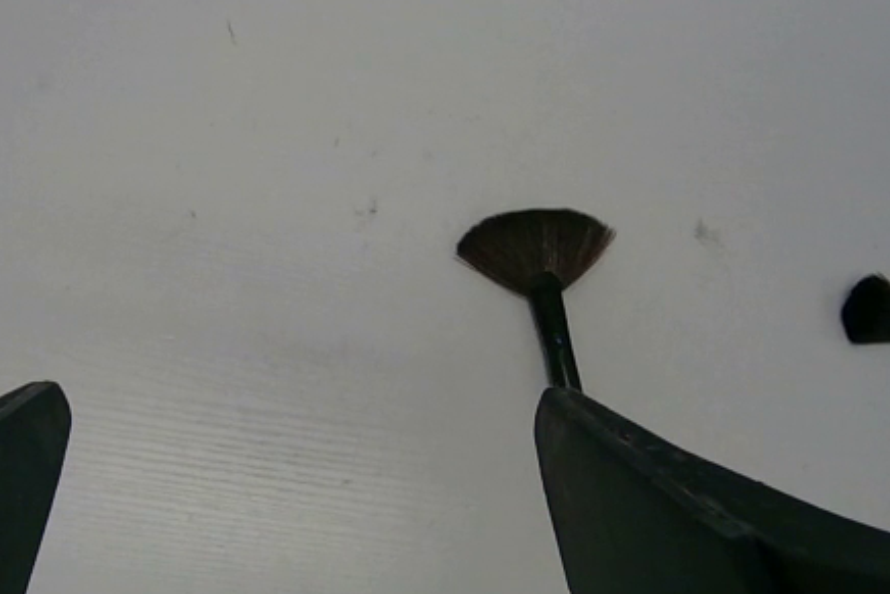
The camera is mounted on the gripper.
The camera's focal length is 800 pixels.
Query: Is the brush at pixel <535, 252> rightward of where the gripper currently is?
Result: Yes
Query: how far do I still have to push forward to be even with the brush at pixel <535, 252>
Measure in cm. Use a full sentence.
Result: Ignoring sideways offset, the brush at pixel <535, 252> is ahead of the fingertips along the gripper's axis by 21.0cm.
